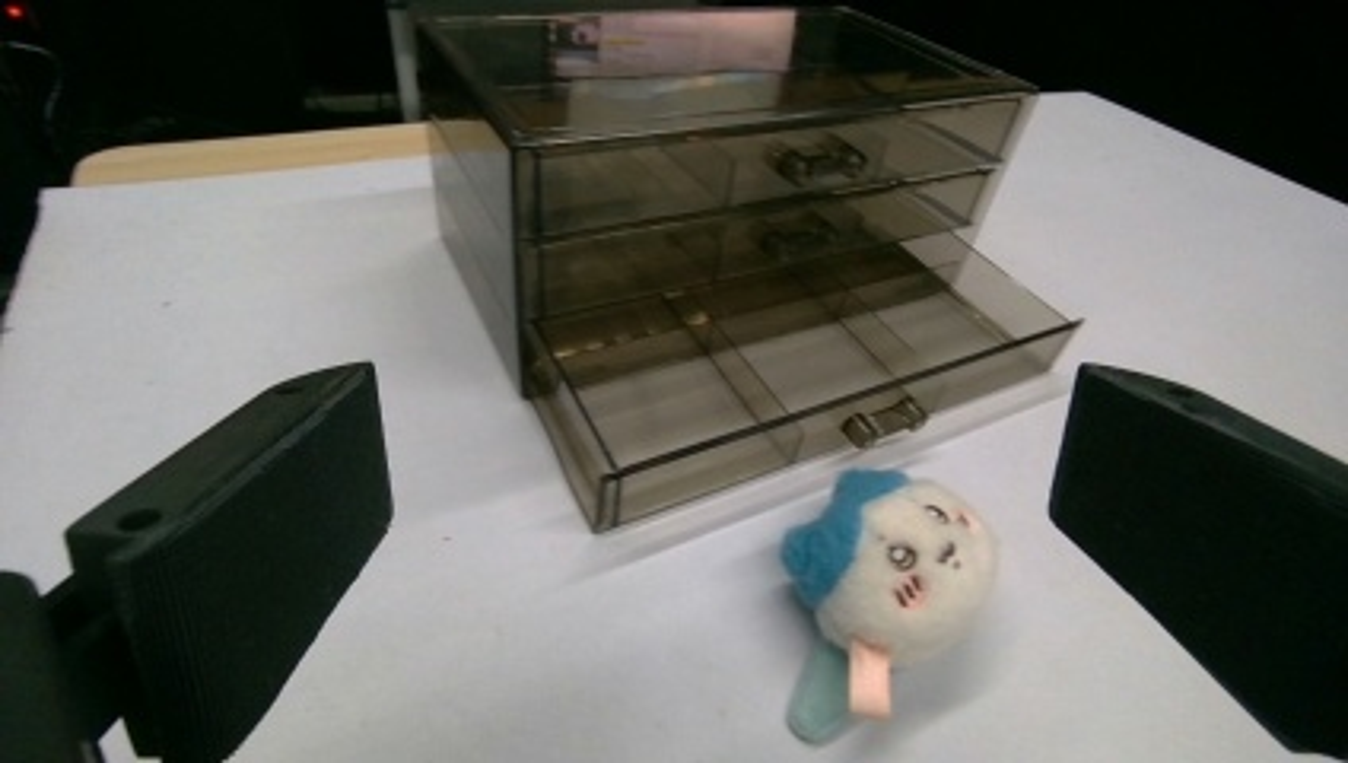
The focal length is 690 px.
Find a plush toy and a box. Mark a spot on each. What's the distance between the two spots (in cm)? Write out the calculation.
Plush toy: pixel (891, 564), depth ≈ 18.9 cm
Box: pixel (716, 166), depth ≈ 24.1 cm
Gap in the image plane ≈ 13.3 cm
Depth gap = 24.1 - 18.9 = 5.2 cm
Distance = √(gap in the image plane² + depth gap²) = √(13.3² + 5.2²) = 14.3 cm
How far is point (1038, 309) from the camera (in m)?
0.311
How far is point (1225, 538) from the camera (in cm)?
7.2
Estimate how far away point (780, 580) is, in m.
0.222
